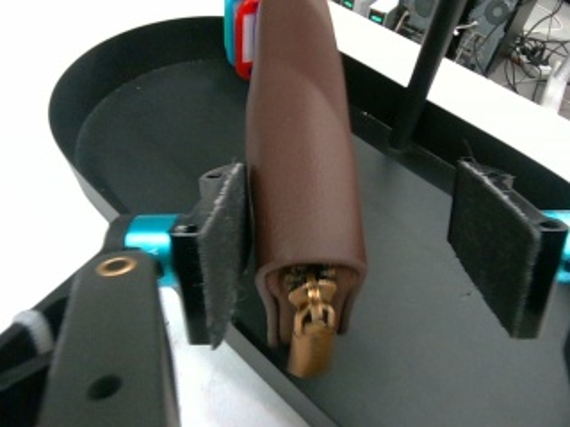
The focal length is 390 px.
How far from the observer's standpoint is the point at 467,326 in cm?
15.5

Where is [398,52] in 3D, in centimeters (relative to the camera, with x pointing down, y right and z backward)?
(-13.7, 9.7, -32.1)

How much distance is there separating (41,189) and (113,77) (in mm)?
79

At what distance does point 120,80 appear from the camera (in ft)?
0.77

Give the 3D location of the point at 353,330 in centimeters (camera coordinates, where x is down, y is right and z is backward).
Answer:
(4.7, 2.8, -15.3)

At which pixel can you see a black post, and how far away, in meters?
(424, 72), 0.177 meters

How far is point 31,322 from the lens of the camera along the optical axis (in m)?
0.07

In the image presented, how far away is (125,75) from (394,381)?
0.22 metres

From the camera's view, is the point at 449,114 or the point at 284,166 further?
the point at 449,114

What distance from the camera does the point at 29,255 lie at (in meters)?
0.17

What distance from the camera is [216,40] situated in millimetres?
251

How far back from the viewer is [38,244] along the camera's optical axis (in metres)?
0.17

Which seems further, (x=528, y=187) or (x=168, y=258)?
(x=528, y=187)

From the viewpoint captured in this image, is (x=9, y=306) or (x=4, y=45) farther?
(x=4, y=45)

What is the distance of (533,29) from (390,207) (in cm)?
205.6

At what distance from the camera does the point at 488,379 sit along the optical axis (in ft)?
0.46

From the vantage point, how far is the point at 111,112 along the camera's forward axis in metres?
0.23
